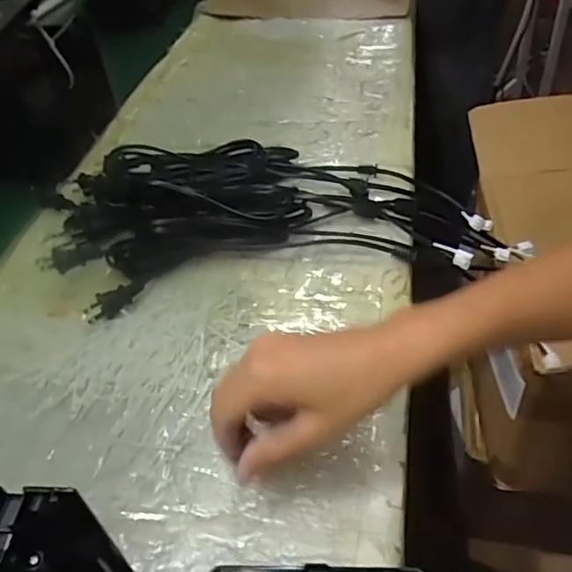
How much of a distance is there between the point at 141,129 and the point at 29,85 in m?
0.157

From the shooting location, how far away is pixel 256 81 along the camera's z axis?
0.836 m

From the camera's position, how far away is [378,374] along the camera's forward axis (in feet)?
1.015

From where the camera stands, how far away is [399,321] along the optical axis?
0.332 metres

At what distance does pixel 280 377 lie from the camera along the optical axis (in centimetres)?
30.7

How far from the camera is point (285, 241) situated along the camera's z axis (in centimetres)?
53.7

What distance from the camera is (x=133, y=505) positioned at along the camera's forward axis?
1.202 ft

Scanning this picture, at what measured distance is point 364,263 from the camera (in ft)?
1.719

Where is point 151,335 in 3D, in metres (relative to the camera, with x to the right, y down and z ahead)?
(-0.115, 0.042, 0.465)

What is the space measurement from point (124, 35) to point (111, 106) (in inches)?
17.55

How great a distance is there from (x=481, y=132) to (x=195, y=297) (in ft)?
1.703

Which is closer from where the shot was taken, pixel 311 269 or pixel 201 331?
pixel 201 331

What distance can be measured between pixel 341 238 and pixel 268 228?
0.236ft

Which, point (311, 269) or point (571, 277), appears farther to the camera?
point (311, 269)

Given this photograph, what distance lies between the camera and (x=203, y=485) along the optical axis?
1.216 feet

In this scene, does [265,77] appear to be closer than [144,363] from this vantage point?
No

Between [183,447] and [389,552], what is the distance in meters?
0.158

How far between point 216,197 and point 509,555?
716mm

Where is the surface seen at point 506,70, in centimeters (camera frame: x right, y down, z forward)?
(75.1, -73.3, 185.5)

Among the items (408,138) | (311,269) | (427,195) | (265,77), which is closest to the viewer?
(311,269)

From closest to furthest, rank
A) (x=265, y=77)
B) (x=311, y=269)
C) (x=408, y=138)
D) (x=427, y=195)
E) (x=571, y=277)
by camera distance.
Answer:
(x=571, y=277)
(x=311, y=269)
(x=427, y=195)
(x=408, y=138)
(x=265, y=77)

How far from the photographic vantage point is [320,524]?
0.345 meters

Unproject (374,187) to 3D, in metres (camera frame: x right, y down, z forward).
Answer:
(0.098, -0.108, 0.600)
